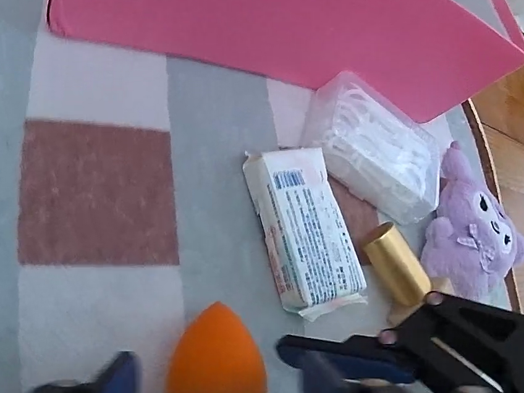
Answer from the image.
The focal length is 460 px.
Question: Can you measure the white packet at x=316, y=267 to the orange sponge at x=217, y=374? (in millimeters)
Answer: 75 mm

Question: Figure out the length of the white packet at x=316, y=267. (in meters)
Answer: 0.082 m

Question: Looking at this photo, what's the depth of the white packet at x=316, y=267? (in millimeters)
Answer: 215 mm

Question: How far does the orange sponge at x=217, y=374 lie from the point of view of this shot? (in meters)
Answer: 0.172 m

